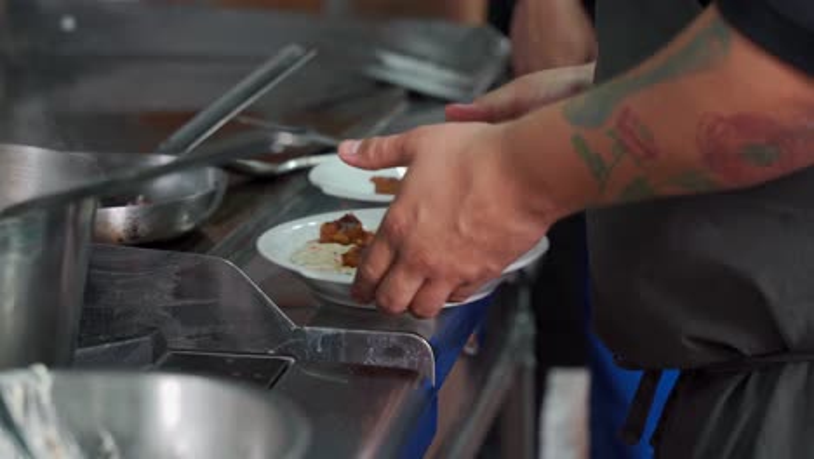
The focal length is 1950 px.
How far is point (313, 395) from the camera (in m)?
1.575
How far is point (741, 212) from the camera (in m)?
1.625
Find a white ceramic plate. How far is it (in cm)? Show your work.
Position in the image: (341, 282)
Edges: (258, 247), (533, 261)
Size in the image = √((533 − 258)² + (261 − 247)²) = 275 px
Physical size ≈ 25.0 cm
Distance from the camera = focal length × physical size ÷ size in the image = 1950 × 25.0 ÷ 275 = 177.3 cm
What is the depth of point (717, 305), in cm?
165.0
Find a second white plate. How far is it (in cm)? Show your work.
Position in the image: (350, 179)
Edges: (308, 176), (402, 176)
Size in the image = 402 − 308 = 94 px
Physical size ≈ 9.8 cm
Distance from the camera = focal length × physical size ÷ size in the image = 1950 × 9.8 ÷ 94 = 203.3 cm
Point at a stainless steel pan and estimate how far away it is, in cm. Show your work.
Position in the image: (185, 186)
Edges: (113, 242), (298, 46)
Size in the image = √((298 − 113)² + (242 − 46)²) = 270 px
Physical size ≈ 26.0 cm
Distance from the camera = focal length × physical size ÷ size in the image = 1950 × 26.0 ÷ 270 = 187.8 cm
